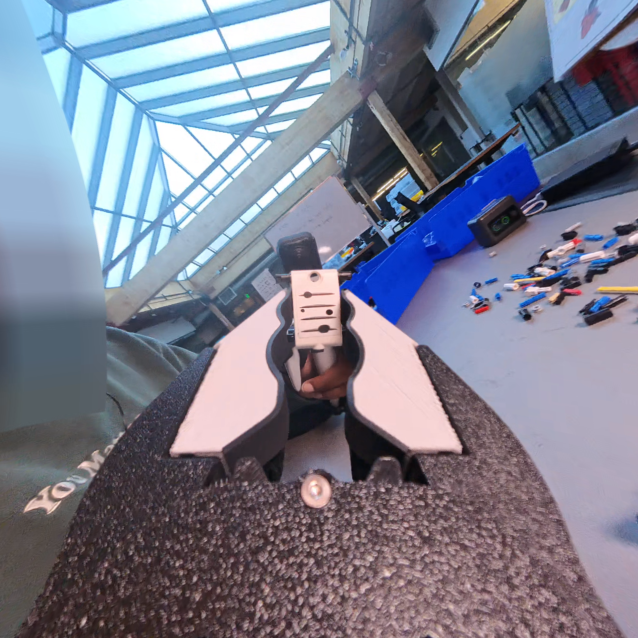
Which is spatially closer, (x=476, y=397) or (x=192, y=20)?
(x=476, y=397)

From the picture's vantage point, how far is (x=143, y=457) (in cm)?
6.1

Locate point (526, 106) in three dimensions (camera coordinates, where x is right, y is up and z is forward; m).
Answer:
(3.271, 3.344, 4.212)

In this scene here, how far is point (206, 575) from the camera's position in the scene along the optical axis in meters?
0.041

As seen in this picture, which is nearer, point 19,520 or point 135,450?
point 135,450

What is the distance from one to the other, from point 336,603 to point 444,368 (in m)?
0.065

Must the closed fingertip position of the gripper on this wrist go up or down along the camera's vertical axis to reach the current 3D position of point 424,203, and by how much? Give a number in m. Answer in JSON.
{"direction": "up", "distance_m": 1.462}

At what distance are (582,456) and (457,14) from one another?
606.5cm

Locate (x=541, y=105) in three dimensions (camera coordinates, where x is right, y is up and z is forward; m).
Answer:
(3.372, 3.236, 4.051)

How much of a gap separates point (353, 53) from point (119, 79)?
3661mm

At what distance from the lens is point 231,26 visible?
12.711ft

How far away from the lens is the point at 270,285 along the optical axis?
8.602 feet

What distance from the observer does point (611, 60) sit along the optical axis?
316.7 cm

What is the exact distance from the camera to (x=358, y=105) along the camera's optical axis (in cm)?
468.5

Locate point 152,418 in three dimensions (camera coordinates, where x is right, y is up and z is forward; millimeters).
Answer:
(-43, -26, 70)

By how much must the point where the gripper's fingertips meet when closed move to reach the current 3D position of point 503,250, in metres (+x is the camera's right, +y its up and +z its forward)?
(0.307, 0.100, 0.294)

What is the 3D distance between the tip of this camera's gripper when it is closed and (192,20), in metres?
5.663

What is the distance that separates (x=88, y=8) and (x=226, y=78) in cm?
199.2

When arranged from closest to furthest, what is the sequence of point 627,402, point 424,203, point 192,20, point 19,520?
point 627,402, point 19,520, point 424,203, point 192,20

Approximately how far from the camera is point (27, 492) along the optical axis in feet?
0.601

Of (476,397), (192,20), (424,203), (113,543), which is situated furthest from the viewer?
(192,20)

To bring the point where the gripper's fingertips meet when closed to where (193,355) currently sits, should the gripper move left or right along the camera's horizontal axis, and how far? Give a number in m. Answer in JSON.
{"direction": "left", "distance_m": 0.205}

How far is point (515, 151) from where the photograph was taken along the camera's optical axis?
1.941 feet

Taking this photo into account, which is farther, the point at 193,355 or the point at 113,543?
the point at 193,355

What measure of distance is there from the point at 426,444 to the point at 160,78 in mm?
6332

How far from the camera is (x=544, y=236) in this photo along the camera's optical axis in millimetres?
385

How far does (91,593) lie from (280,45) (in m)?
6.244
